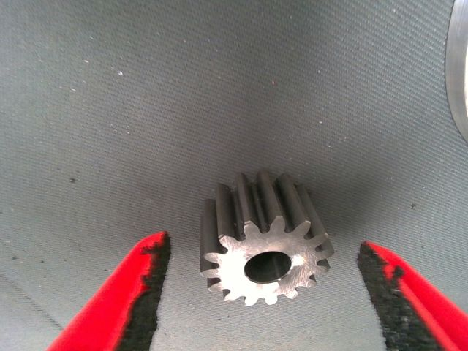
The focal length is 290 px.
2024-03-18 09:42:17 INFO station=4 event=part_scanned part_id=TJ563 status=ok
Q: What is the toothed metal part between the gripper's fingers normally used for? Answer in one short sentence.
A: It is used to transmit rotation by meshing with other toothed parts in a machine.
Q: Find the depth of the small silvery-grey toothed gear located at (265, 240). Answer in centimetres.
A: 8.1 centimeters.
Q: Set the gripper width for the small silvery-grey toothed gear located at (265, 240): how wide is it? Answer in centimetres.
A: 4.0 centimeters.
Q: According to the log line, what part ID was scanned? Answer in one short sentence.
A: The scanned part ID was TJ563.
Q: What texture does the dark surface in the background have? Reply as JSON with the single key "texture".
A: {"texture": "finely ribbed"}
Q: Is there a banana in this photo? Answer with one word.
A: No
